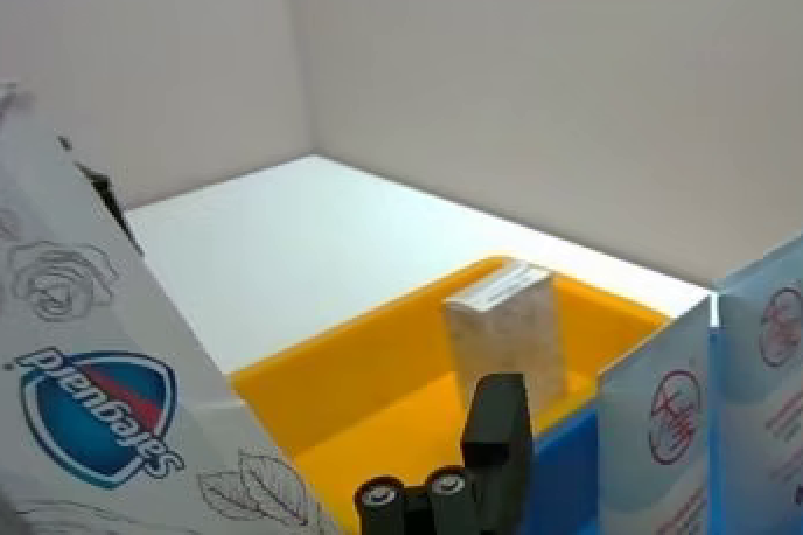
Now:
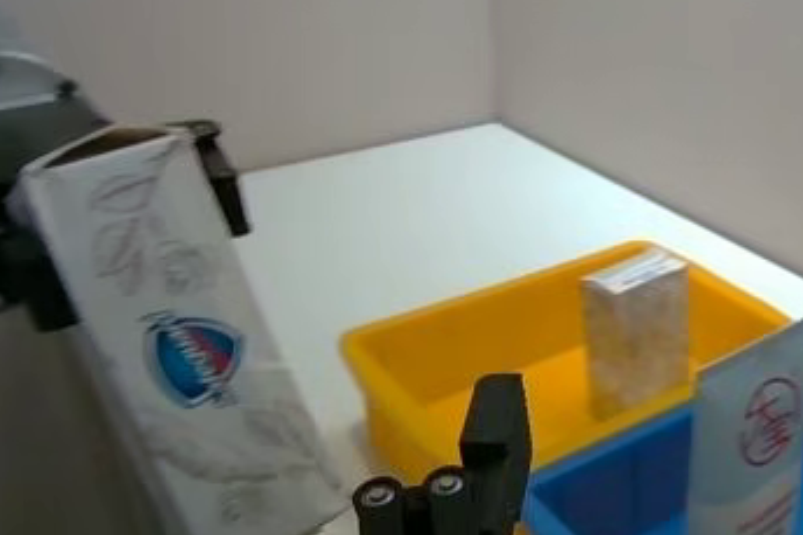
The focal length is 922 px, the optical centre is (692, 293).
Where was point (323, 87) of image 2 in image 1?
[113, 135]
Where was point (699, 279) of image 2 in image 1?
[564, 286]
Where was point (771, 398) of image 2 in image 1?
[673, 392]
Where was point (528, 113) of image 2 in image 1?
[350, 139]
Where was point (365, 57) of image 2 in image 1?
[158, 97]
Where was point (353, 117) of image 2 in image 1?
[153, 164]
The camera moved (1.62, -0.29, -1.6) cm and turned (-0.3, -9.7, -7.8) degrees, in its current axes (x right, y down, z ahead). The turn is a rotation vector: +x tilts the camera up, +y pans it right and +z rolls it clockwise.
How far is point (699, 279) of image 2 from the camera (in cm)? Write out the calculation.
In image 1: (564, 286)
Lens distortion: small
Without the rotation = (564, 286) rotated by (0.3, 9.7, 7.8) degrees = (723, 275)
Parallax in x = 723 - 699 = 24 px
Pixels from centre = 723 - 692 = 31 px
Depth = (focal length × move right - pixels from centre × move ahead) / parallax = (922 × 1.62 - 31 × (-1.6)) / 24 = (1493.64 - (-49.6)) / 24 = 1543.24 / 24 = 64.3 cm
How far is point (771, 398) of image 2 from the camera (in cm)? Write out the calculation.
In image 1: (673, 392)
Lens distortion: small
Without the rotation = (673, 392) rotated by (0.3, 9.7, 7.8) degrees = (816, 395)
Parallax in x = 816 - 771 = 45 px
Pixels from centre = 816 - 692 = 124 px
Depth = (focal length × move right - pixels from centre × move ahead) / parallax = (922 × 1.62 - 124 × (-1.6)) / 45 = (1493.64 - (-198.4)) / 45 = 1692.04 / 45 = 37.6 cm
